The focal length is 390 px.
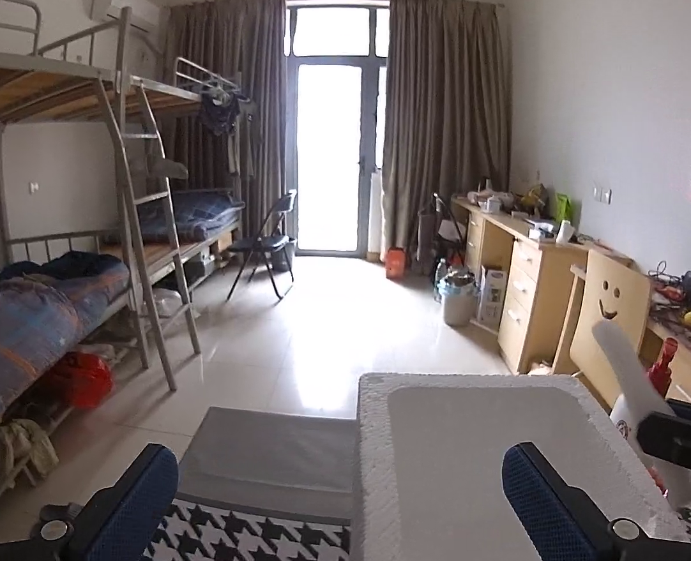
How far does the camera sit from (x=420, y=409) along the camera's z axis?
248mm

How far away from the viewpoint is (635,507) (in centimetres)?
14.5

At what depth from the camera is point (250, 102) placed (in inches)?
125.83

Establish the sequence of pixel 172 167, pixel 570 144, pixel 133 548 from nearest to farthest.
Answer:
pixel 133 548 < pixel 172 167 < pixel 570 144

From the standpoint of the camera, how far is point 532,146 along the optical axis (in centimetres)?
287.1

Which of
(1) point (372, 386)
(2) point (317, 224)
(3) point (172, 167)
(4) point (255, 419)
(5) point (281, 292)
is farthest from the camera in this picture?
(2) point (317, 224)

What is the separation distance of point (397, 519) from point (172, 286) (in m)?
2.561

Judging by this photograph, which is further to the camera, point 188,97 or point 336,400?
point 188,97

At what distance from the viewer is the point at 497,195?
278.4cm

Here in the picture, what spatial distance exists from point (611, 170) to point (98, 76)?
8.382 ft

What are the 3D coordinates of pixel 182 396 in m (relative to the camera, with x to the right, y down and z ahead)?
(-0.754, 0.519, 1.646)

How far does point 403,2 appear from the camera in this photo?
3.010 meters

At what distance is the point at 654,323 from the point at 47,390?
7.292 feet

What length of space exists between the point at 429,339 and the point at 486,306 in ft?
1.571

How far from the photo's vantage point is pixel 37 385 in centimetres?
128.9

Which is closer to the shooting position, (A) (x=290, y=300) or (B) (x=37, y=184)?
(B) (x=37, y=184)

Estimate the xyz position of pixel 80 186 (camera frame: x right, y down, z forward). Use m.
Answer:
(-1.960, -0.773, 2.416)

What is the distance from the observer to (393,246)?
3.634 meters

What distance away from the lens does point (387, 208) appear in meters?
3.569

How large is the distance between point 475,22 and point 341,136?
179.1cm

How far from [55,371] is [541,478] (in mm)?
1829

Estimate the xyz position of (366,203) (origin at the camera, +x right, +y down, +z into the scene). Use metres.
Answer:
(0.201, -0.746, 3.778)

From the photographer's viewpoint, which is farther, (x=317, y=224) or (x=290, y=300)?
(x=317, y=224)
